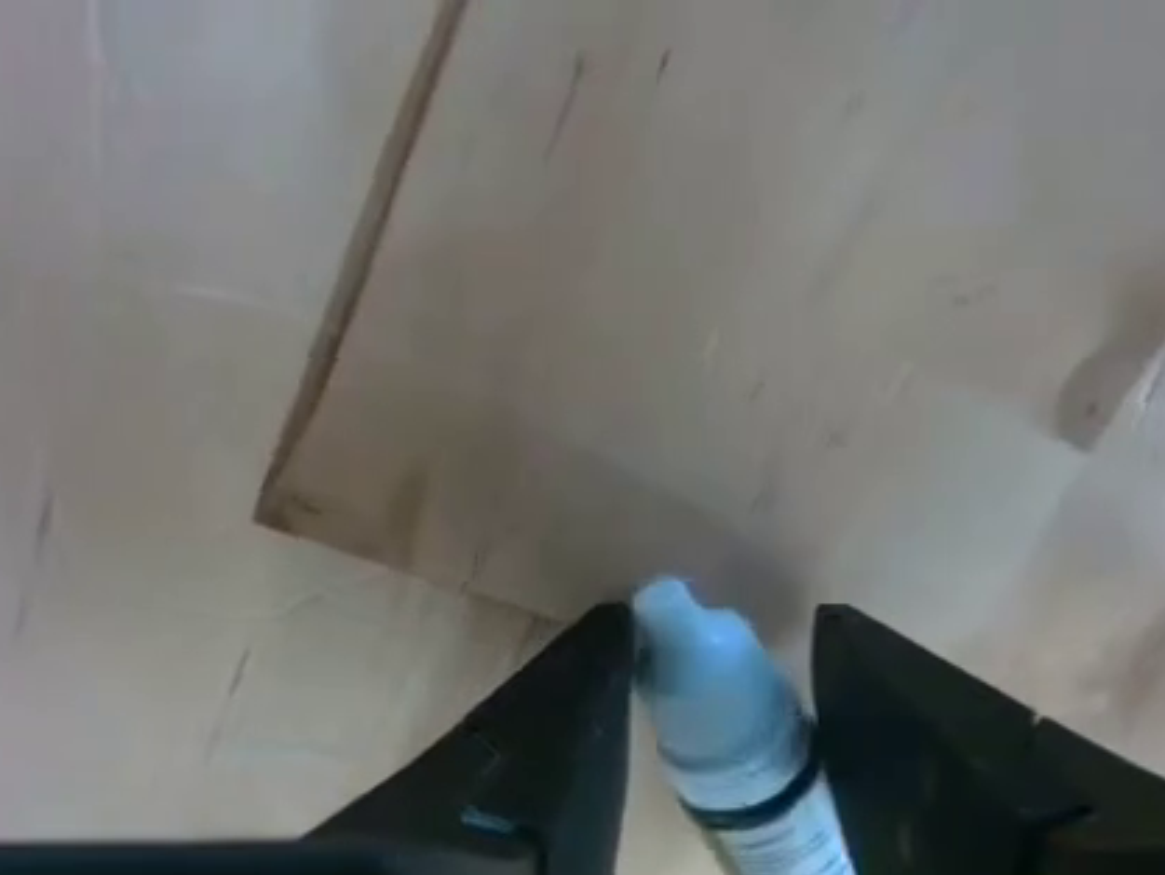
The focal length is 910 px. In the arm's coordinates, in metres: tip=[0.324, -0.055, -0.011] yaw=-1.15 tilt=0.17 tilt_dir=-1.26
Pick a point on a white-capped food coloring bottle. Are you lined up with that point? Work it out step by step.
White-capped food coloring bottle: pixel (741, 753)
Going straight down, the gripper lands at: (742, 656)
Offset right in the image ≈ -0.003 m
Offset up in the image ≈ -0.004 m
Image right, in the arm's axes = (cos(yaw), sin(yaw)) = (cos(-1.15), sin(-1.15)) = (0.408, -0.913)
Image up, in the arm's axes = (-sin(yaw), cos(yaw)) = (0.913, 0.408)
Move = offset right · image right + offset up · image up = -0.003 · (0.408, -0.913) + (-0.004) · (0.913, 0.408) = (-0.005, 0.001) m
Target = tip + move = (0.324, -0.055) + (-0.005, 0.001) = (0.319, -0.054) m
Distance to move = √((-0.005)² + 0.001²) = 0.005 m
Lined up (within 0.02 m)? 0.005 < 0.02, so yes
